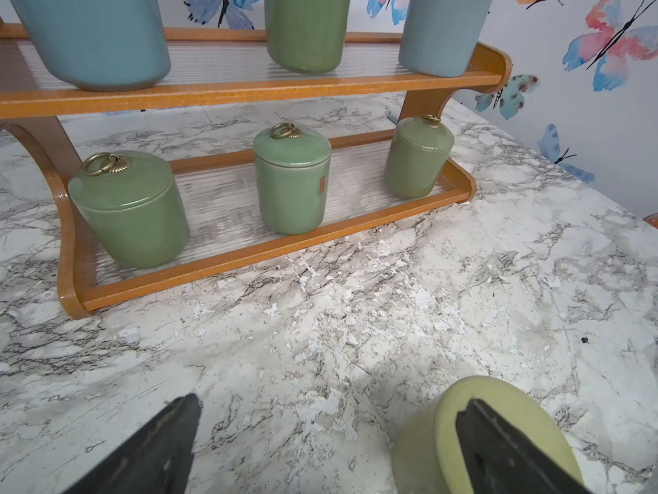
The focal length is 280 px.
After turning the image a quarter turn clockwise, would the green canister near column 422, row 145 sit above or below the blue canister near column 98, row 42?
Below.
To stop the yellow-green canister near column 123, row 189 from being pushed sideways into the green canister near column 422, row 145, which side of the yellow-green canister near column 123, row 189 should a stopper go on, right or left, as the camera sees it?
Right.
In a depth map from this camera where larger values mean farther, would the yellow-green canister near column 123, row 189 have a smaller value than the green canister near column 422, row 145?
Yes.
